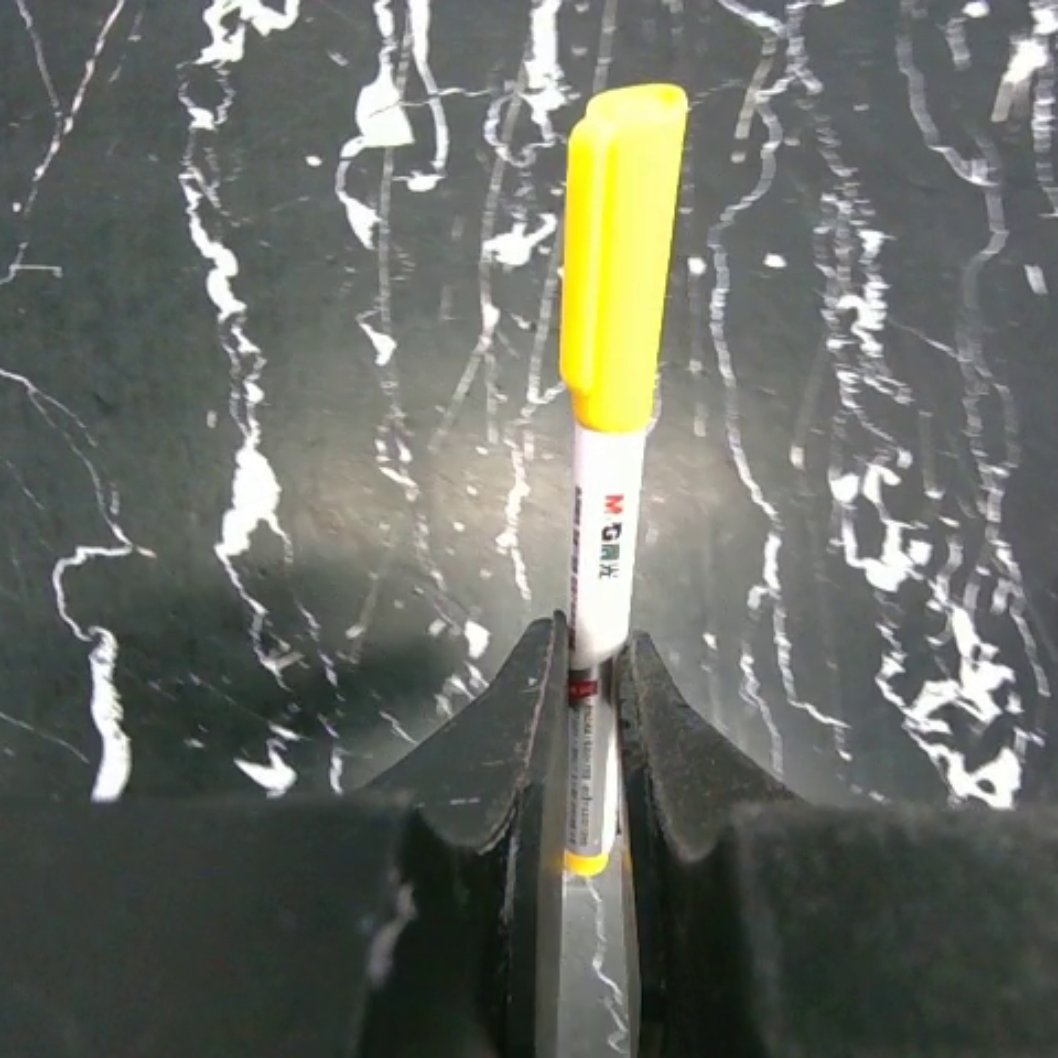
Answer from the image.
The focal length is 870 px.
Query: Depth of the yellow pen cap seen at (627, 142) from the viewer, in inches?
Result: Looks like 3.7 inches.
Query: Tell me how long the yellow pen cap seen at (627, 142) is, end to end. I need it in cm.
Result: Around 4.1 centimetres, longest side.
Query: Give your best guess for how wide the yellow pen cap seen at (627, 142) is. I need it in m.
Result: I'd estimate 0.013 metres.
